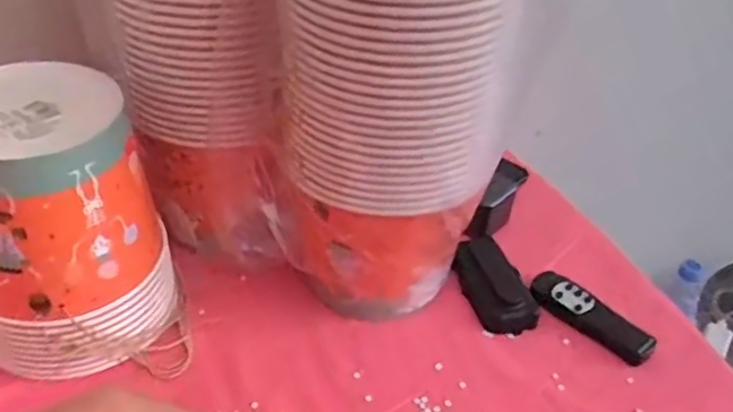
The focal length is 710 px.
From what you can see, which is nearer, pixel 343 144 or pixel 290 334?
pixel 343 144

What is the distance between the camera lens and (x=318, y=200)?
54.8 cm

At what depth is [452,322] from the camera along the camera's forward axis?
632mm

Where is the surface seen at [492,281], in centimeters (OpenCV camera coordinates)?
(11.5, 6.9, 65.5)

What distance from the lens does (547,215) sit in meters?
0.753

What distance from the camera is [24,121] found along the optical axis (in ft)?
1.606

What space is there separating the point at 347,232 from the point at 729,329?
0.889 m

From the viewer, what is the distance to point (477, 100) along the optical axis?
48.7 centimetres

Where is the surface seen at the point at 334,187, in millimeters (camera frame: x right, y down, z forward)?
(-24, -14, 534)

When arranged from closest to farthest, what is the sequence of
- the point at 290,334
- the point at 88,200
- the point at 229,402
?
1. the point at 88,200
2. the point at 229,402
3. the point at 290,334

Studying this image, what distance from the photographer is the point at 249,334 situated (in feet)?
1.961

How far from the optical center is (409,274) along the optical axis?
0.578 m

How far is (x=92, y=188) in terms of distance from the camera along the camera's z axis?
0.476 meters

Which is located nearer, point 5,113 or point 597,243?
point 5,113

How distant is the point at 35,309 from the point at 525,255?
1.559ft

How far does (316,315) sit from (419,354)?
96 millimetres

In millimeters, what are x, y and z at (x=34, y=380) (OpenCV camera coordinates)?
(-256, 135, 537)

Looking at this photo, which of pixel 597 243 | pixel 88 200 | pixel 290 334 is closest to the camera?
pixel 88 200

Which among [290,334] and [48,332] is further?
[290,334]

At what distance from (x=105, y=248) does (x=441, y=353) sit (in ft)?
0.928

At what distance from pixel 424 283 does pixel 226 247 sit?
0.178 metres

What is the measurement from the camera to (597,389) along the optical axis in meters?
0.587

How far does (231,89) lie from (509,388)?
323 millimetres
